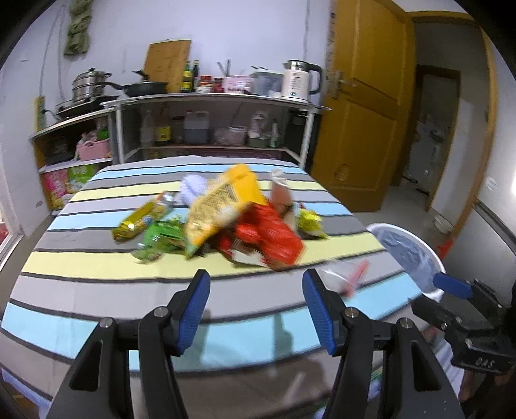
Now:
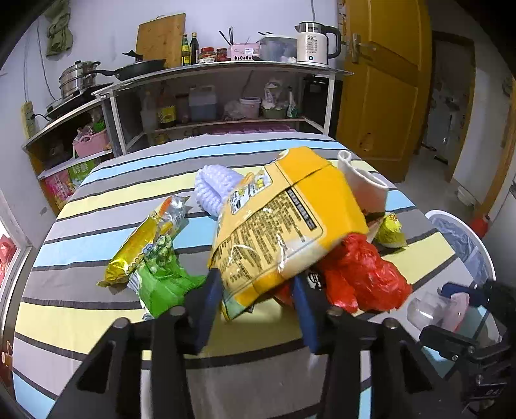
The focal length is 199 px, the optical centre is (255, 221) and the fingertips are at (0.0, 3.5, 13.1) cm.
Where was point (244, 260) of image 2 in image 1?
[199, 220]
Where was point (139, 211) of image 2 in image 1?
[140, 201]
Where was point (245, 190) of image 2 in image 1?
[209, 187]
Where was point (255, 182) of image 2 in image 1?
[215, 183]
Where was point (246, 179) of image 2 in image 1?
[211, 182]
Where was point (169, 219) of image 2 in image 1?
[162, 204]
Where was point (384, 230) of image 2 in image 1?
[303, 220]
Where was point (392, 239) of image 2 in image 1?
[311, 227]
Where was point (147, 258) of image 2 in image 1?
[146, 221]
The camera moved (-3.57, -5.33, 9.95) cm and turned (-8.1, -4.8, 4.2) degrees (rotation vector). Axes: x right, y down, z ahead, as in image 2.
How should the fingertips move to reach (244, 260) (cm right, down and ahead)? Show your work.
Same point in image 1: (199, 220)
Lens distortion: small
Without the rotation = (199, 220) rotated by (8.1, 4.8, -4.2) degrees = (215, 195)
Parallax in y = 195 - 260 = -65 px
Pixels from centre = 195 - 221 = -26 px
Depth = (focal length · move down - pixels from centre · move ahead) / parallax = (199 · (-5.33) - (-26) · 9.95) / (-65) = (-1060.67 - (-258.7)) / (-65) = -801.97 / (-65) = 12.3 cm
Right of the camera = (x - centre x) · depth / focal length = (244 - 255) · 12.3 / 199 = -0.7 cm
Down from the camera = (y - centre y) · depth / focal length = (260 - 221) · 12.3 / 199 = 2.4 cm
From the fingertips = (right, down, depth) - fingertips = (-0.7, 2.4, 12.3) - (0.0, 3.5, 13.1) = (-0.7, -1.1, -0.8) cm
Would the fingertips close on that exact spot? maybe
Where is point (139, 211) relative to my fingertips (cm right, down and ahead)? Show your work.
Same point in image 1: (140, 201)
Lens distortion: noticeable, but triangulation still works here
Without the rotation = (140, 201) rotated by (8.1, 4.8, -4.2) degrees = (157, 181)
Parallax in y = 181 - 211 = -30 px
Pixels from centre = 181 - 221 = -40 px
Depth = (focal length · move down - pixels from centre · move ahead) / parallax = (199 · (-5.33) - (-40) · 9.95) / (-30) = (-1060.67 - (-398)) / (-30) = -662.67 / (-30) = 22.1 cm
Right of the camera ≈ -14.7 cm
Down from the camera ≈ -1.2 cm
From the fingertips = (right, down, depth) - fingertips = (-14.7, -1.2, 22.1) - (0.0, 3.5, 13.1) = (-14.7, -4.7, 9.0) cm
Would the fingertips close on that exact spot? no
